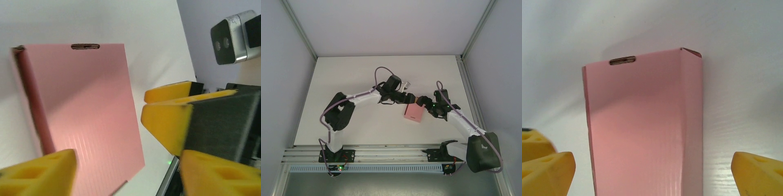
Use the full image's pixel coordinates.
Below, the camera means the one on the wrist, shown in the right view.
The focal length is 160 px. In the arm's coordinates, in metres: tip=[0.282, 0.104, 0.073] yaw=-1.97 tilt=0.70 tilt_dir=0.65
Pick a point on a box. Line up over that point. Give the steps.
Box: at (645, 130)
Going straight down, the gripper lands at: (672, 146)
Offset right in the image ≈ -0.022 m
Offset up in the image ≈ 0.008 m
Image right, in the arm's axes = (cos(yaw), sin(yaw)) = (cos(-1.97), sin(-1.97)) = (-0.389, -0.921)
Image up, in the arm's axes = (-sin(yaw), cos(yaw)) = (0.921, -0.389)
Move = offset right × image right + offset up × image up = -0.022 × (-0.389, -0.921) + 0.008 × (0.921, -0.389) = (0.016, 0.017) m
New position = tip + move = (0.282, 0.104) + (0.016, 0.017) = (0.298, 0.121) m
Length of the move = √(0.016² + 0.017²) = 0.023 m
Lined up already (within 0.02 m)? 0.023 ≥ 0.02, so no
